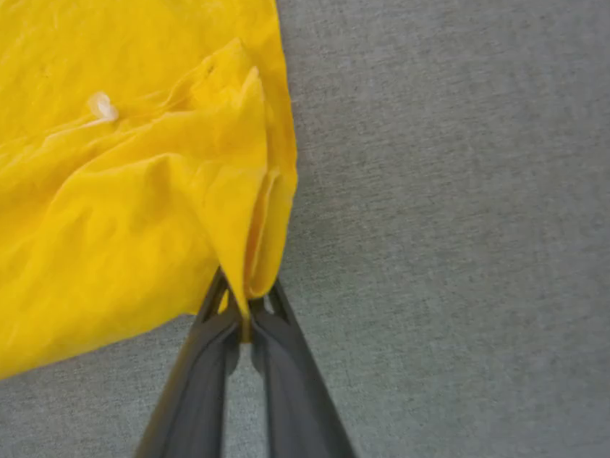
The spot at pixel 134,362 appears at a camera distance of 12.5 cm.
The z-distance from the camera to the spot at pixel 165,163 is 11.0 cm.
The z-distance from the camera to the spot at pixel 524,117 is 14.5 cm.
